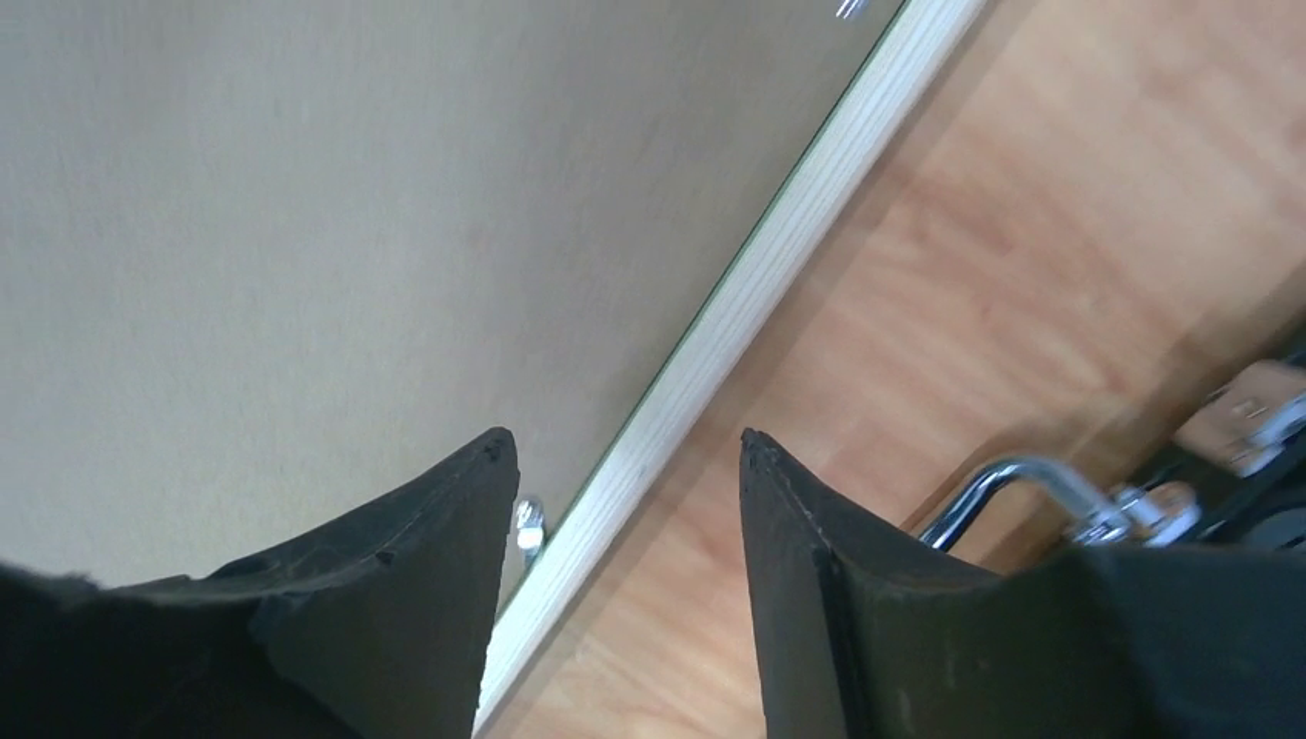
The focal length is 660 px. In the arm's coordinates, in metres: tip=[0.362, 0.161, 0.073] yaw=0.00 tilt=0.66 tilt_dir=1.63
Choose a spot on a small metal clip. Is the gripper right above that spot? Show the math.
Small metal clip: pixel (1235, 431)
Where the gripper would land: (636, 389)
Offset right in the image ≈ 0.155 m
Offset up in the image ≈ -0.006 m
Image right, in the arm's axes = (cos(yaw), sin(yaw)) = (cos(0.00), sin(0.00)) = (1.000, 0.000)
Image up, in the arm's axes = (-sin(yaw), cos(yaw)) = (0.000, 1.000)
Move = offset right × image right + offset up × image up = 0.155 × (1.000, 0.000) + (-0.006) × (0.000, 1.000) = (0.155, -0.006) m
Goal = tip + move = (0.362, 0.161) + (0.155, -0.006) = (0.517, 0.155) m
Length of the move = √(0.155² + (-0.006)²) = 0.155 m
Lined up (within 0.02 m)? 0.155 ≥ 0.02, so no
